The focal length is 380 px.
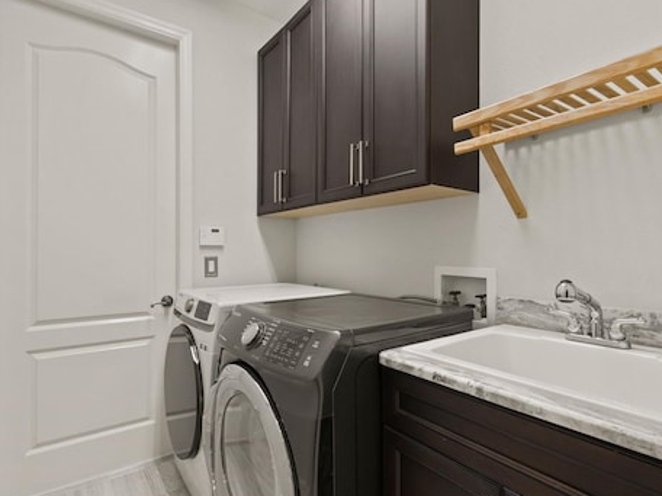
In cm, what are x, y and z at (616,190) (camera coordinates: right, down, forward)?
(87, -17, 115)

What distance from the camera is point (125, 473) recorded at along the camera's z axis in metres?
2.00

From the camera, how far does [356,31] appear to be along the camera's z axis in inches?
64.1

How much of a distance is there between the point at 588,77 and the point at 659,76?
0.27 metres

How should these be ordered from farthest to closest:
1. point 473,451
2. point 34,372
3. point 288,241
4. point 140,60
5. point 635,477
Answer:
1. point 288,241
2. point 140,60
3. point 34,372
4. point 473,451
5. point 635,477

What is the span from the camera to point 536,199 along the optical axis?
1.34m

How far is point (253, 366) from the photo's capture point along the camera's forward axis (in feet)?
3.88

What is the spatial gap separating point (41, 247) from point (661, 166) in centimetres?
247

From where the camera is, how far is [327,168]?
5.95 feet

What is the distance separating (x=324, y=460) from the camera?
95cm

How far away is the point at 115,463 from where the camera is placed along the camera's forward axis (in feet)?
6.51

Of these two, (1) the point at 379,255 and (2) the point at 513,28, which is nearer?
(2) the point at 513,28

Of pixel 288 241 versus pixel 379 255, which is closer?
pixel 379 255

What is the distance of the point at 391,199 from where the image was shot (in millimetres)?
1702

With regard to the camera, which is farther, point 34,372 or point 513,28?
point 34,372

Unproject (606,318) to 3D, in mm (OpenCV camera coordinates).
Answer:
(833, 214, 1137)

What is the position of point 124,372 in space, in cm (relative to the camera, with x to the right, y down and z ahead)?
(-111, 67, 204)

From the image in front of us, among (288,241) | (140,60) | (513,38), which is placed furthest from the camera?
(288,241)

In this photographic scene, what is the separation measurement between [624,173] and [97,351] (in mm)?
2370

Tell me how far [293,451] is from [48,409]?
1532mm

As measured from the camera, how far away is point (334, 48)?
5.78ft

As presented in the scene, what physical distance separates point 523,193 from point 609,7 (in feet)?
1.96

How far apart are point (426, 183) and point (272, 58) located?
1507 mm
